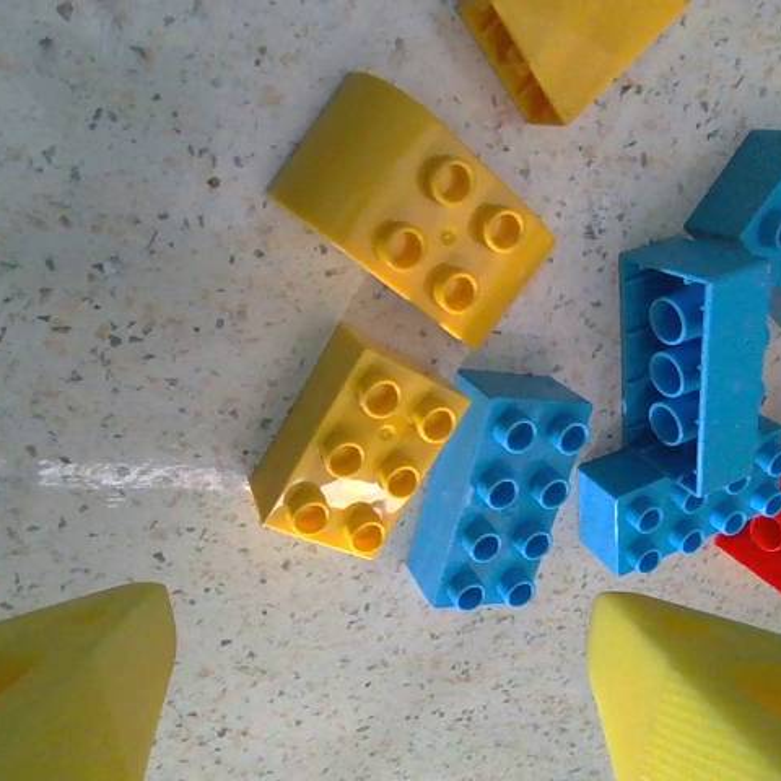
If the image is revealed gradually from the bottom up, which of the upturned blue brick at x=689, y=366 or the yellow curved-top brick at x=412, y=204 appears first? the upturned blue brick
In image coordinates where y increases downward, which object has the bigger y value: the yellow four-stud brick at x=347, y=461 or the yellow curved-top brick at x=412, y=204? the yellow four-stud brick
